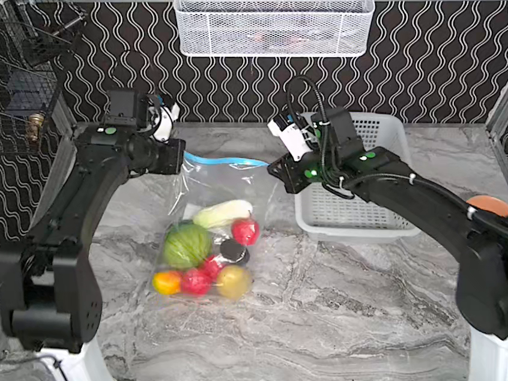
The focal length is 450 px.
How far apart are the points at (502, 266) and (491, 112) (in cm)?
80.6
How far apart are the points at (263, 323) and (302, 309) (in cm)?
8.4
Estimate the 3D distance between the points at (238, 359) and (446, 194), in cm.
50.7
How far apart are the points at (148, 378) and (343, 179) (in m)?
0.520
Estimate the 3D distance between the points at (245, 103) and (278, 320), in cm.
59.2
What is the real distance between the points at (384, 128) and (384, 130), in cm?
0.5
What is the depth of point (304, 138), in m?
0.807
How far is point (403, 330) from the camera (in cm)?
88.2
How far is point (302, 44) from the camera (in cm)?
91.5
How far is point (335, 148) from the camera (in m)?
0.716
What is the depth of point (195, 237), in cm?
89.7
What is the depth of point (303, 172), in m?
0.804
